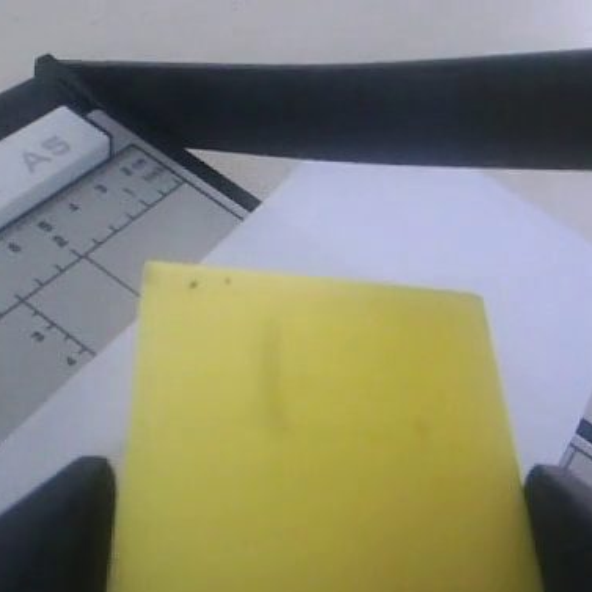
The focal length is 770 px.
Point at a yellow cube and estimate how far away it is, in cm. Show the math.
Pixel: (324, 553)
Endpoints: (121, 490), (520, 490)
Size in pixels = 520 - 121 = 399 px
True size ≈ 5.8 cm
Distance = focal length * true size / size in pixels = 770 * 5.8 / 399 = 11.2 cm
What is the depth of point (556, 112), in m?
0.153
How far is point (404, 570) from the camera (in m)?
0.105
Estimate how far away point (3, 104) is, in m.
0.220
